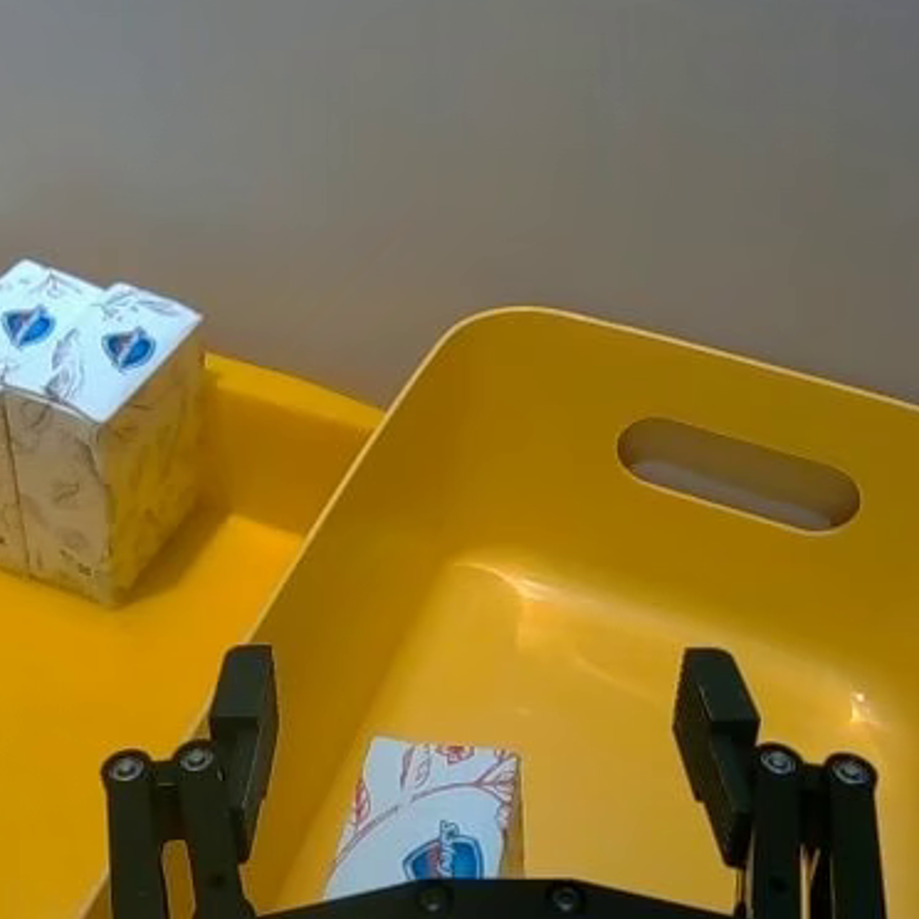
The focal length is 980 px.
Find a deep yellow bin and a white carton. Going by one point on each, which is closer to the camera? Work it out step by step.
Deep yellow bin: at (495, 584), depth ≈ 37.8 cm
White carton: at (440, 811), depth ≈ 20.8 cm
Depths: 20.8 < 37.8
Closer to the camera: white carton
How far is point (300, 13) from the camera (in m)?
0.279
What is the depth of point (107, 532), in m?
0.322
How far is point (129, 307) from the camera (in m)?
0.318
